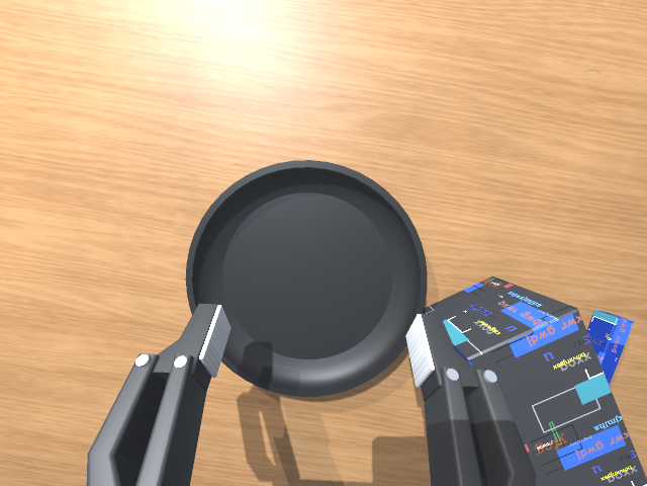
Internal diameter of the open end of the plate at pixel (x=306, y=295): 5.4 inches
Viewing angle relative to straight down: 6 degrees
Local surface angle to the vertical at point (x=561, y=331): 90 degrees
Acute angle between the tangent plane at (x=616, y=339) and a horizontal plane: 1 degree
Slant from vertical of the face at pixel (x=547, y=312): 0 degrees
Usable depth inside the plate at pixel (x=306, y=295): 0.5 inches
